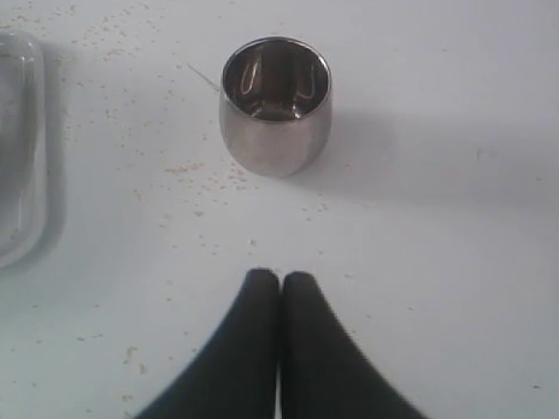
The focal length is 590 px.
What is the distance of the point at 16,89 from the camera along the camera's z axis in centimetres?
44.6

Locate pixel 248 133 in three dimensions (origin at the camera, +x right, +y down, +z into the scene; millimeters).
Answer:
(-19, -47, 361)

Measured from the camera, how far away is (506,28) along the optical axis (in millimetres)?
480

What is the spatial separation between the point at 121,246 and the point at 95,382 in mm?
84

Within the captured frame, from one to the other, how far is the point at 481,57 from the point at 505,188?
0.392 feet

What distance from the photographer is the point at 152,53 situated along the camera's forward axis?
46.6 cm

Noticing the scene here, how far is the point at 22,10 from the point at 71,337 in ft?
0.930

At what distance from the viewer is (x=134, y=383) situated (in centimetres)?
35.5

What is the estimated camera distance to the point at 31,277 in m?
0.383

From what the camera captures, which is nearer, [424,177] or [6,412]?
[6,412]

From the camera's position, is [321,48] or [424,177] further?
[321,48]

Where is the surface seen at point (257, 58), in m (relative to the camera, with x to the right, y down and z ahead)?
(-0.015, -0.099, 0.381)

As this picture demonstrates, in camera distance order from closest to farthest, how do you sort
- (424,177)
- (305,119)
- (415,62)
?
(305,119) < (424,177) < (415,62)

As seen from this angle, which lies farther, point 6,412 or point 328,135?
point 328,135

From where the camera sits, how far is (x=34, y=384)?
355mm

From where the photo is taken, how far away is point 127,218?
0.402 meters

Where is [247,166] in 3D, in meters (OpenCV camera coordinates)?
(-0.022, -0.029, 0.407)

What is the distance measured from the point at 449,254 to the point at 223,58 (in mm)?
228

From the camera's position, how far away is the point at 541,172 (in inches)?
16.49

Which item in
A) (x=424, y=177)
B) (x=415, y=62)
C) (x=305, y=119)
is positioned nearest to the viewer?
(x=305, y=119)

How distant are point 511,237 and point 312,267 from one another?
0.134m

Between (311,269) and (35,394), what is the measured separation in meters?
0.176

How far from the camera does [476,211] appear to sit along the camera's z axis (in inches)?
15.96
